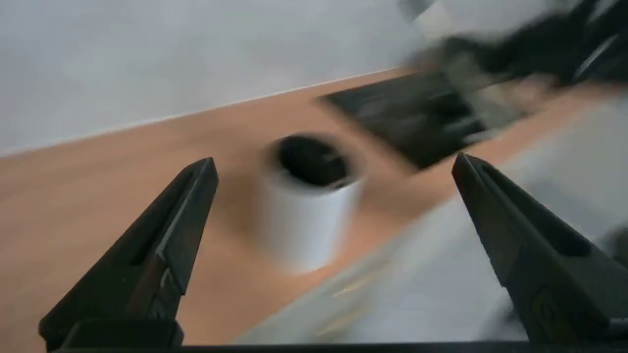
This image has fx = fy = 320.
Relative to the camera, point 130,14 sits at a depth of 25.3 inches.
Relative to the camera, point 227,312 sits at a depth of 19.5 inches.
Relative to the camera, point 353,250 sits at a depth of 25.0 inches.
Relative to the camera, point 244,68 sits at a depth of 35.5 inches.
